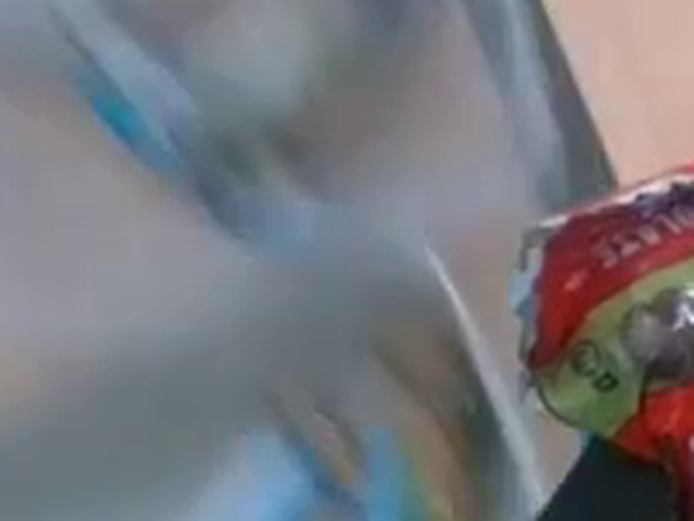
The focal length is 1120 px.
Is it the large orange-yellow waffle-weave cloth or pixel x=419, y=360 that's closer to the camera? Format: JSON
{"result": null}
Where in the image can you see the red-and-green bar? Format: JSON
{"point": [688, 329]}
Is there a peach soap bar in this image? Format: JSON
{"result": false}
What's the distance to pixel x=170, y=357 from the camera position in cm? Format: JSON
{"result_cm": 39.0}
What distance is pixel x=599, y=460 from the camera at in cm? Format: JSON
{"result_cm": 8.6}
